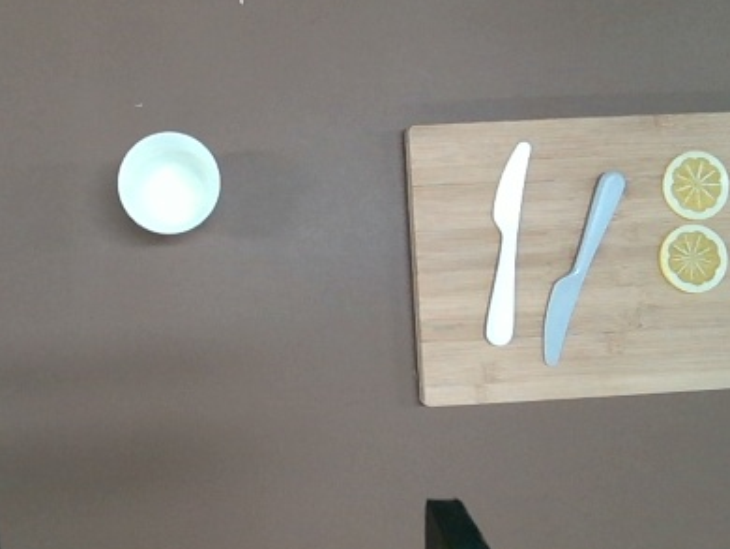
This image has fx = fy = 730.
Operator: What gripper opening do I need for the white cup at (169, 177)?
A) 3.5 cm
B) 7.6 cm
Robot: B
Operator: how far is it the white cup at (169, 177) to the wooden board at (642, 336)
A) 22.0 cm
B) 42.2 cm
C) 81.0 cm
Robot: B
